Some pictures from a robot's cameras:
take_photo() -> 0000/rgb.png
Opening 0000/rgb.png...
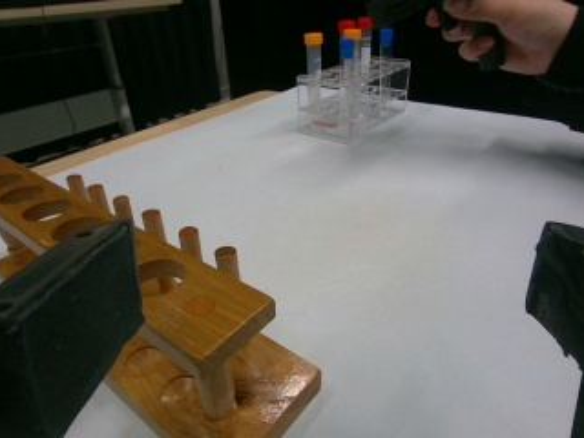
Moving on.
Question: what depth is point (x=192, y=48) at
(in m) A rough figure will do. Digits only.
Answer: 2.40

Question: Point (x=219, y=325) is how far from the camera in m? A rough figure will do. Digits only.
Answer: 0.13

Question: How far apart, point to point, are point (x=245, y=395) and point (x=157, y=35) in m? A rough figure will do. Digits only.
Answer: 2.41

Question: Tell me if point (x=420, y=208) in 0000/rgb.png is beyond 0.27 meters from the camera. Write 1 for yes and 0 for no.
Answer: 1

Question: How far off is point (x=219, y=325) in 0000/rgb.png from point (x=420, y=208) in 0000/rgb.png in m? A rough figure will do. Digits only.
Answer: 0.26

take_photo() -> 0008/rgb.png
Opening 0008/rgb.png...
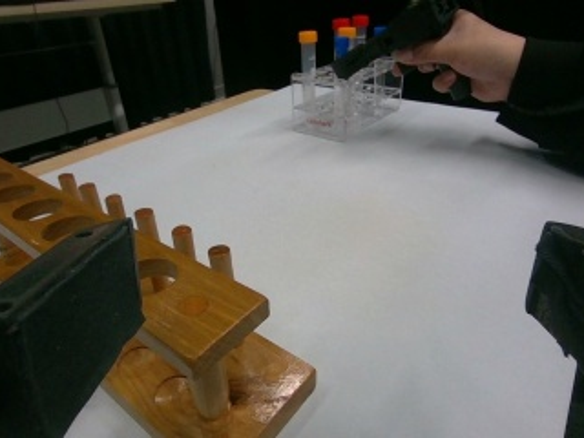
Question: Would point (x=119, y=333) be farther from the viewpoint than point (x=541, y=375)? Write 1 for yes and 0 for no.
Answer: 0

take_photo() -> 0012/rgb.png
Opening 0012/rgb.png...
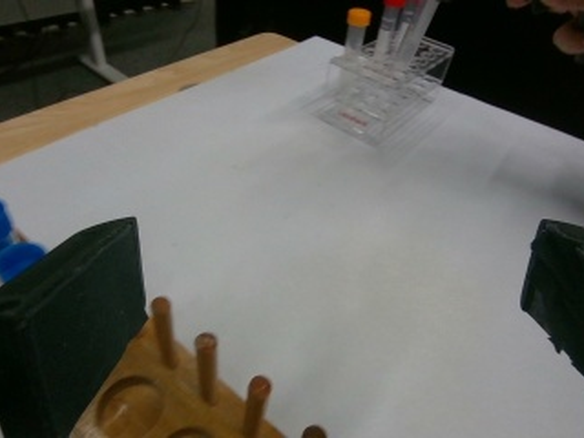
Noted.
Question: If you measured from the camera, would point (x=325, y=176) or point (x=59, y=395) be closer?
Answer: point (x=59, y=395)

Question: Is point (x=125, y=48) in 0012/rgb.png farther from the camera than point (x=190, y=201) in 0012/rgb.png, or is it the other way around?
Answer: point (x=125, y=48) in 0012/rgb.png

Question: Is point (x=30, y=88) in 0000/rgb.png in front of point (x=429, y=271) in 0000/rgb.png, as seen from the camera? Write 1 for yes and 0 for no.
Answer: 0

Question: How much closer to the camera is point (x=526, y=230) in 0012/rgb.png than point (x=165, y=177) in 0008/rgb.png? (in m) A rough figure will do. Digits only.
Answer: 0.06

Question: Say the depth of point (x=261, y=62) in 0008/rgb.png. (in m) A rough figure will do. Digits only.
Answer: 1.39

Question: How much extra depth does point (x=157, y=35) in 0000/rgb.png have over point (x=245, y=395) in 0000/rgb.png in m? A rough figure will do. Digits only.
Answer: 2.01

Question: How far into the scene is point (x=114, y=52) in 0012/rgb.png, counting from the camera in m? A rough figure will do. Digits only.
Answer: 1.89

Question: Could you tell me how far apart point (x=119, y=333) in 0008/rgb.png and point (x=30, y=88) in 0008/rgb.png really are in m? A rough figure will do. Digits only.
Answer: 1.91

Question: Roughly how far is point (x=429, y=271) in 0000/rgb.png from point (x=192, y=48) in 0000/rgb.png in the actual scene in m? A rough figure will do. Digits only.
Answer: 2.47

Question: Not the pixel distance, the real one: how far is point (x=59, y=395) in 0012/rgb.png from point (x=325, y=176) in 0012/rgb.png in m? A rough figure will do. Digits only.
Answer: 0.34

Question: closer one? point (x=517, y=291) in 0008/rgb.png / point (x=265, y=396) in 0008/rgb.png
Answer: point (x=265, y=396) in 0008/rgb.png

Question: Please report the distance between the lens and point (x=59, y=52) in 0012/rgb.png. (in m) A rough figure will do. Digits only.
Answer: 1.81

